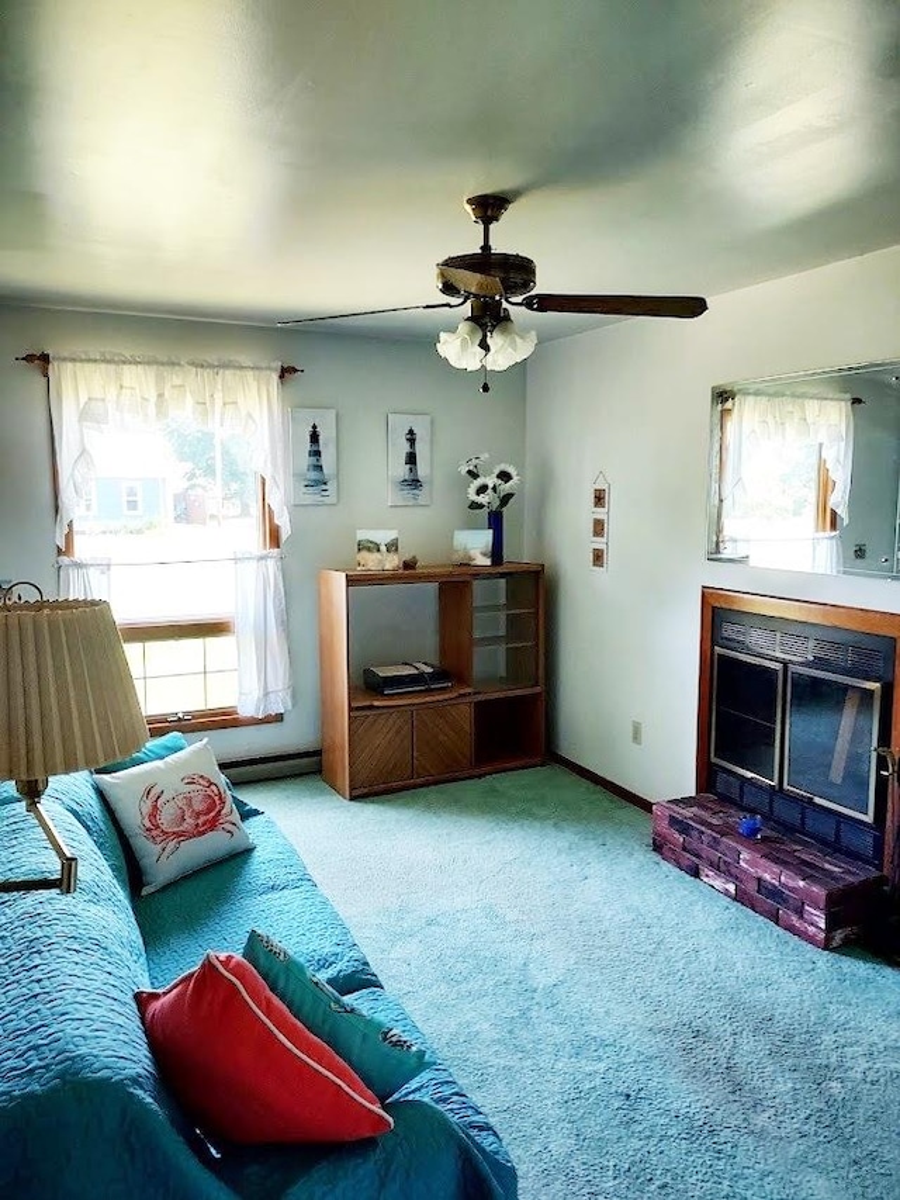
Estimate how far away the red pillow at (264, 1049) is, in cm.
131.0
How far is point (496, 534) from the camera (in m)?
4.94
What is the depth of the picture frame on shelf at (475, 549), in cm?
492.6
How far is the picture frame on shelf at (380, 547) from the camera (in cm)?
471.1
